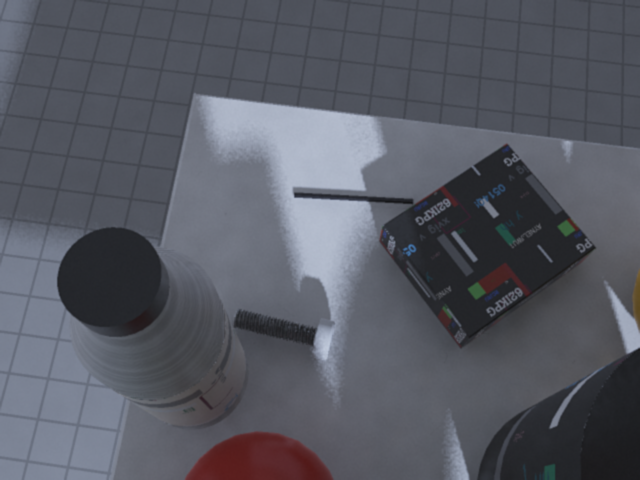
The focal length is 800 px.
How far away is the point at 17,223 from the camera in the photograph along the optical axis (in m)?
1.162

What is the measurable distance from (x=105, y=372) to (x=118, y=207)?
941 mm

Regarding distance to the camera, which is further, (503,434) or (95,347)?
(503,434)

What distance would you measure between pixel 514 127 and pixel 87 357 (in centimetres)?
104.2

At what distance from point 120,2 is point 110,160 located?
280 millimetres

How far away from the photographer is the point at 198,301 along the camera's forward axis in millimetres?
263

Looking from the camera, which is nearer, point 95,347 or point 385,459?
point 95,347

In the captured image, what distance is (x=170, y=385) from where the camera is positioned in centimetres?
26.7

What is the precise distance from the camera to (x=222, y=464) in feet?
1.030

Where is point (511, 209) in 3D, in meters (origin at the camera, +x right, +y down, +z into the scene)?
(0.092, -0.015, 0.384)

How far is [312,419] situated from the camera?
1.231 feet

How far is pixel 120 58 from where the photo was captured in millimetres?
1254

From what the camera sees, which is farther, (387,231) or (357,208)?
(357,208)

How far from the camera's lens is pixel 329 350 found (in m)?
0.382

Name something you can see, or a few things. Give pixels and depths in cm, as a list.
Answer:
- bolt [289, 331]: 37.7 cm
- box [484, 244]: 37.8 cm

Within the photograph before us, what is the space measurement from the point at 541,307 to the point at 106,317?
239 mm

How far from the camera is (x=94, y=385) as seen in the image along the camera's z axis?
108.4cm

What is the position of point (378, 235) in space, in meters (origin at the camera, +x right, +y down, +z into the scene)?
(0.030, -0.002, 0.406)
